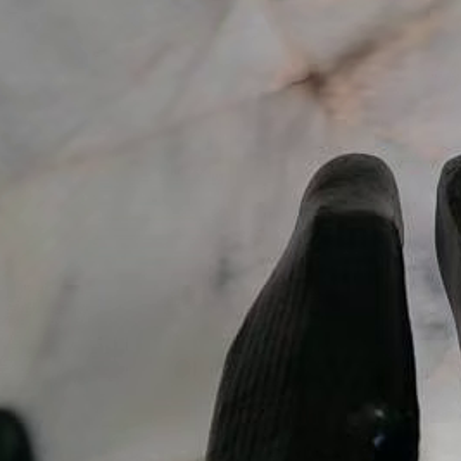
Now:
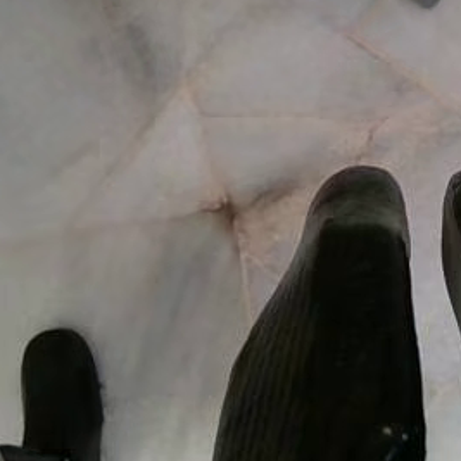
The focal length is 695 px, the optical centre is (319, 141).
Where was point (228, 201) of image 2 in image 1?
[312, 71]
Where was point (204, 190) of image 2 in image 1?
[287, 66]
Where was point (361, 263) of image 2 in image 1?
on the gripper
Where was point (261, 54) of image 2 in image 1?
out of view
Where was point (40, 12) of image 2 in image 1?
out of view
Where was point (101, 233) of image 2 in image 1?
[195, 121]
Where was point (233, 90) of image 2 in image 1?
out of view
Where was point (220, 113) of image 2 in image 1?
out of view
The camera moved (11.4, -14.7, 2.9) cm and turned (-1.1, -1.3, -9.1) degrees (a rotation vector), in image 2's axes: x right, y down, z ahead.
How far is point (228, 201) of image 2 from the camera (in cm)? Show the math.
Match in image 1: (312, 71)
Lens distortion: small
Corrected for the turn = (312, 71) rotated by (1.1, 1.3, 9.1) degrees = (340, 59)
Parallax in y = 59 - 201 = -142 px
Pixels from centre = 59 - 141 = -82 px
Depth = (focal length * move down - pixels from centre * move ahead) / parallax = (695 * (-14.7) - (-82) * 2.9) / (-142) = (-10216.5 - (-237.8)) / (-142) = -9978.7 / (-142) = 70.3 cm
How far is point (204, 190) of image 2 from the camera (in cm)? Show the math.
Match in image 1: (287, 66)
Lens distortion: small
Corrected for the turn = (287, 66) rotated by (1.1, 1.3, 9.1) degrees = (316, 50)
Parallax in y = 50 - 190 = -140 px
Pixels from centre = 50 - 141 = -91 px
Depth = (focal length * move down - pixels from centre * move ahead) / parallax = (695 * (-14.7) - (-91) * 2.9) / (-140) = (-10216.5 - (-263.9)) / (-140) = -9952.6 / (-140) = 71.1 cm
